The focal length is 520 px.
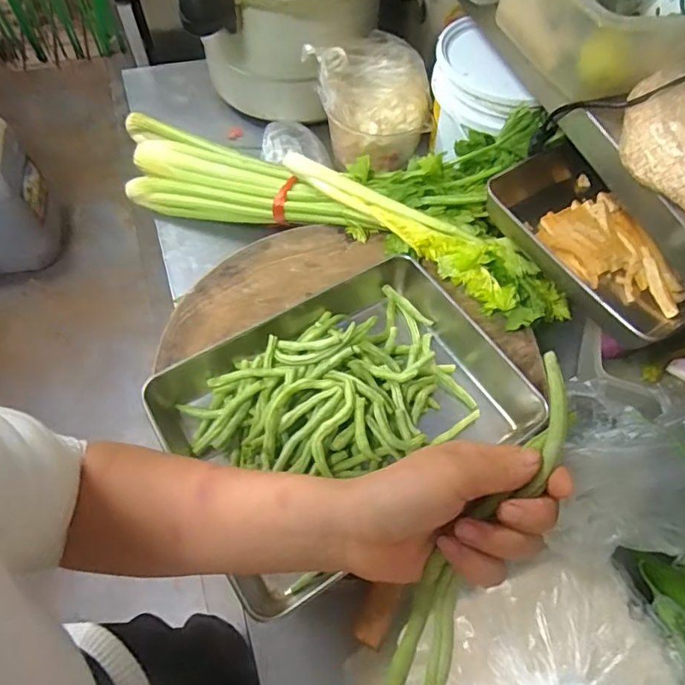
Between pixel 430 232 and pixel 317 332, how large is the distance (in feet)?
0.694

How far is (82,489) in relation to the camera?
344 mm

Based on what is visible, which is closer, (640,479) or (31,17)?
(640,479)

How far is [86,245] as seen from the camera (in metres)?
1.679

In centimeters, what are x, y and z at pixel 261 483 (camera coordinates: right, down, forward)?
(-4.9, 8.7, 32.0)

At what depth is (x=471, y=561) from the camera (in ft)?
0.944

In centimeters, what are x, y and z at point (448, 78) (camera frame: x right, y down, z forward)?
(15.4, -38.0, 73.9)

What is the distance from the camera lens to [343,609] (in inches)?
21.71

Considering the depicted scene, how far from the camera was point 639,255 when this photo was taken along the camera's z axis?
0.595 metres

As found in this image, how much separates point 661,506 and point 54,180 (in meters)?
1.908

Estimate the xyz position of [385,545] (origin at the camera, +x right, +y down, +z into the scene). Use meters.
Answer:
(0.024, 0.114, 0.290)

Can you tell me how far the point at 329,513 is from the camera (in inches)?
11.51

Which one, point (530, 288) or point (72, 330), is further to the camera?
point (72, 330)

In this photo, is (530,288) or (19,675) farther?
(530,288)

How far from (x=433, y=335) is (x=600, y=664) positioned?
37.3cm

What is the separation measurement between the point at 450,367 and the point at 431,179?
0.260 meters

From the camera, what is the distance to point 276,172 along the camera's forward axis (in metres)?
0.745

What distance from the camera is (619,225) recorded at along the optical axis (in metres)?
0.617

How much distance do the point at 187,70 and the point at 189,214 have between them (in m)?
0.390

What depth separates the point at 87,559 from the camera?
0.361 m

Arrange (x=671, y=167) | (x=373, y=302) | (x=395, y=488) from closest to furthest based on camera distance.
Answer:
1. (x=395, y=488)
2. (x=671, y=167)
3. (x=373, y=302)

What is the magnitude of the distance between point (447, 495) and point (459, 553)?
39 millimetres

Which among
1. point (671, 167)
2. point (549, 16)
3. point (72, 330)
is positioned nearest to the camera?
point (671, 167)
